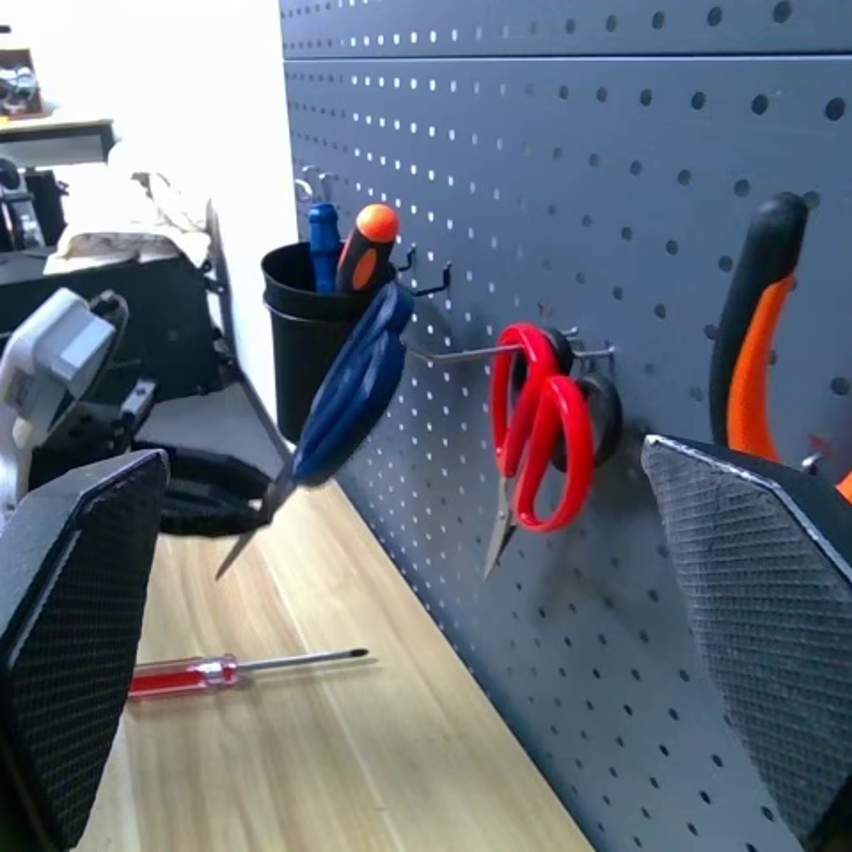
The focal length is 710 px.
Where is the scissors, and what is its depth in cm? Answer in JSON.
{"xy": [355, 394], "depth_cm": 24.6}
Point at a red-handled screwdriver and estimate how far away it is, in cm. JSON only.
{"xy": [197, 673], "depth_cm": 48.8}
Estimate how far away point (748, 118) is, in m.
0.21
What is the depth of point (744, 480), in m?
0.08
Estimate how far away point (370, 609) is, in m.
0.55
